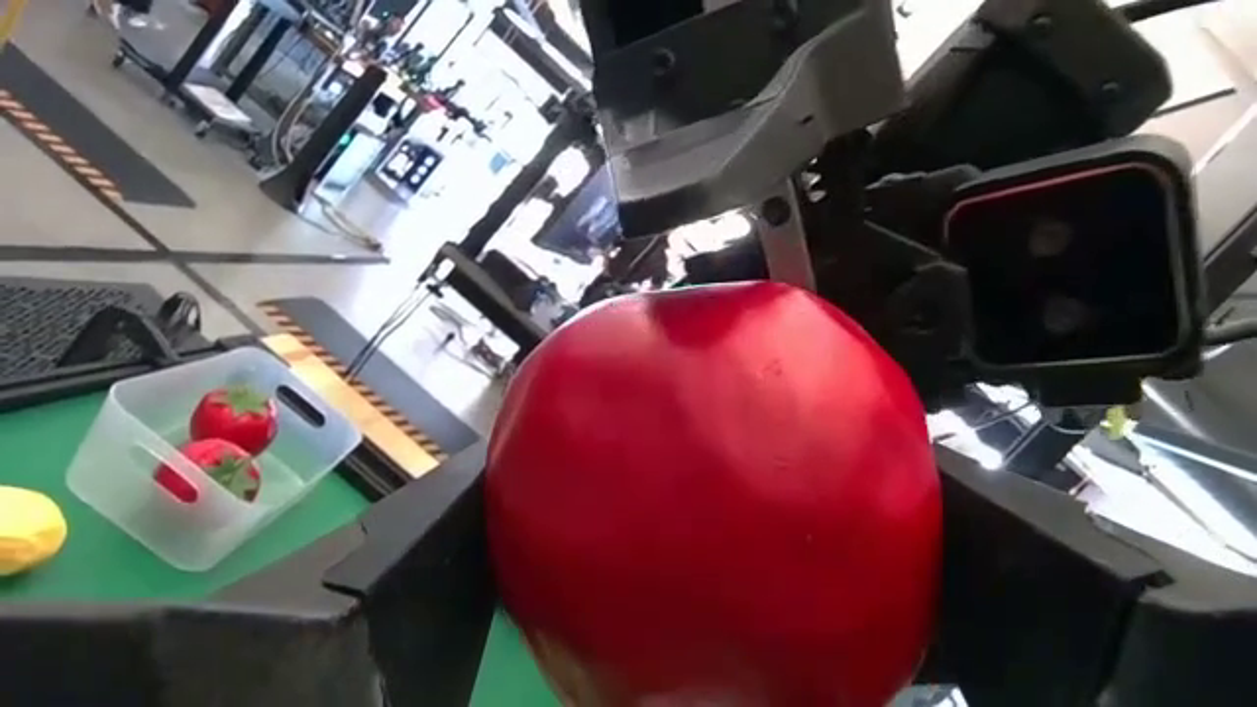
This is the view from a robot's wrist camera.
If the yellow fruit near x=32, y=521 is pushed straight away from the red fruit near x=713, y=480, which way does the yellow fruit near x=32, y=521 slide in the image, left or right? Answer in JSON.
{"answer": "left"}
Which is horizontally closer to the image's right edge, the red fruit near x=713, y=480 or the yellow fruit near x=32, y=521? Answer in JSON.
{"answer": "the red fruit"}
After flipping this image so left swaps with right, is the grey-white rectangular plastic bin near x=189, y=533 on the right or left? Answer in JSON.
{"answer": "right"}
